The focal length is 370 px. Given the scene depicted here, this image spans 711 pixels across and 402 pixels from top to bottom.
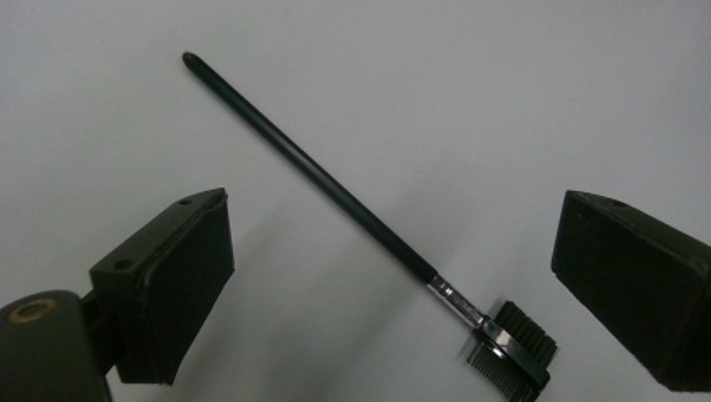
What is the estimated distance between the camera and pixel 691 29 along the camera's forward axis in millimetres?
174

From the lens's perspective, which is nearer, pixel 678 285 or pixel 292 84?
pixel 678 285

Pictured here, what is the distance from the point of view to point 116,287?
5.9 centimetres

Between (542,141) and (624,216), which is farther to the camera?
(542,141)

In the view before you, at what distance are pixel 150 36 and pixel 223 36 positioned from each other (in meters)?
0.03

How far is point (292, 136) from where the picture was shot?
0.420ft

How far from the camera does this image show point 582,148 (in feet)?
0.48

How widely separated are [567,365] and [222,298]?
0.383 feet

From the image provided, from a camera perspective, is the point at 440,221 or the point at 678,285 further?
the point at 440,221

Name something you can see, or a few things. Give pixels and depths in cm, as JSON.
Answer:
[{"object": "slim black brush", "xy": [311, 168], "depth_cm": 12.3}]

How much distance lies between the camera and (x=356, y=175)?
0.13 meters

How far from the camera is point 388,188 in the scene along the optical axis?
12.9 centimetres

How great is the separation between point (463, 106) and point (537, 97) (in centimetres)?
3.4

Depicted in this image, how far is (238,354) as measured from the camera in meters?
0.11

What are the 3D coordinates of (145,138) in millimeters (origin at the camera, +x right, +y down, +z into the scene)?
(-70, -21, 120)

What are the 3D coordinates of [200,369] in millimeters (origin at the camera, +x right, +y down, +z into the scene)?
(-45, 49, 105)

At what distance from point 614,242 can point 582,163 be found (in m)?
0.08

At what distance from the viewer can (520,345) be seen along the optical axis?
114mm
